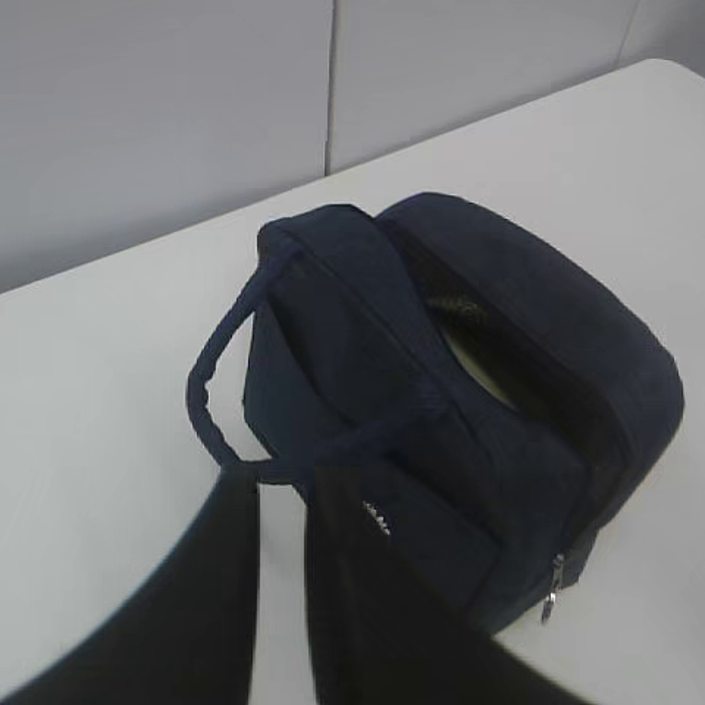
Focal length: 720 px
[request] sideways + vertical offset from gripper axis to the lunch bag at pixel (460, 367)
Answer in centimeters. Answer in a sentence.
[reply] To center the lunch bag at pixel (460, 367) on the tool axis, the gripper moves 7.6 centimetres right and 5.1 centimetres down.
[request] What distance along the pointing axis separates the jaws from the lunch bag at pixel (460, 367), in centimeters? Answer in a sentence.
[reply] The lunch bag at pixel (460, 367) is 17.5 centimetres ahead.
